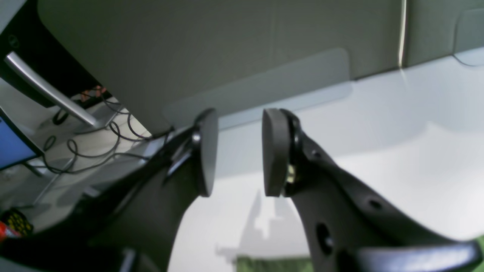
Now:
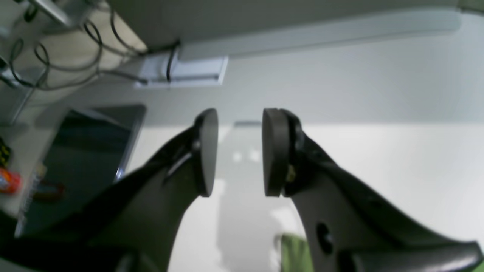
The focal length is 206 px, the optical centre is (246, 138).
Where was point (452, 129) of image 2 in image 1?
[351, 156]
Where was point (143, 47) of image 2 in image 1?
[149, 135]
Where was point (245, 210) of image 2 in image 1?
[213, 239]
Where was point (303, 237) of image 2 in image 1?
[254, 251]
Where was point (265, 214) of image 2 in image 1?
[227, 239]
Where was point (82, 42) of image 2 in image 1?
[106, 137]
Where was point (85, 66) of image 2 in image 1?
[105, 153]
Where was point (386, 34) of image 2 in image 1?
[307, 104]
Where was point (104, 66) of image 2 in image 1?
[119, 151]
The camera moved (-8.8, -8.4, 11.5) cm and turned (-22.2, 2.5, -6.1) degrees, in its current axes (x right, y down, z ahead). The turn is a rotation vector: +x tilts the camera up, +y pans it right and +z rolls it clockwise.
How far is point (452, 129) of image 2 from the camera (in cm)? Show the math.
Match in image 1: (351, 156)
Lens distortion: small
Without the rotation = (351, 156) rotated by (22.2, -2.5, 6.1) degrees = (345, 86)
Shift in x = 345 - 452 = -107 px
Pixels from centre = 345 - 246 = 99 px
Depth = (focal length · move right - pixels from centre · move ahead) / shift = (206 · (-8.8) - 99 · 11.5) / (-107) = (-1812.8 - 1138.5) / (-107) = -2951.3 / (-107) = 27.6 cm
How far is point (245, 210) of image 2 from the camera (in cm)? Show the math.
Match in image 1: (213, 239)
Lens distortion: small
Without the rotation = (213, 239) rotated by (22.2, -2.5, 6.1) degrees = (202, 149)
Shift in y = 149 - 210 = -61 px
Pixels from centre = 149 - 138 = 11 px
Depth = (focal length · move down - pixels from centre · move ahead) / shift = (206 · (-8.4) - 11 · 11.5) / (-61) = (-1730.4 - 126.5) / (-61) = -1856.9 / (-61) = 30.4 cm
